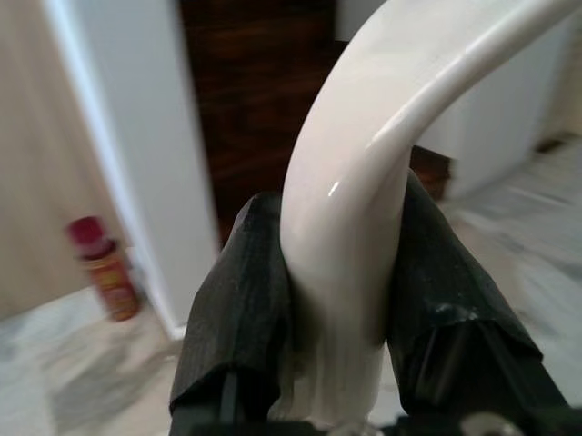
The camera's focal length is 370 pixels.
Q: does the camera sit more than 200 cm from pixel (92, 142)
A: No
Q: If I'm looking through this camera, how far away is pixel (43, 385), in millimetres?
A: 861 mm
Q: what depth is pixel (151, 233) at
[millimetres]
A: 796 mm
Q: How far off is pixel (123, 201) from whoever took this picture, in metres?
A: 0.793 m
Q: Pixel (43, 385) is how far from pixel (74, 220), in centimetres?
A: 40.4 cm
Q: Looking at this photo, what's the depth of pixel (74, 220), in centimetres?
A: 97.6 cm
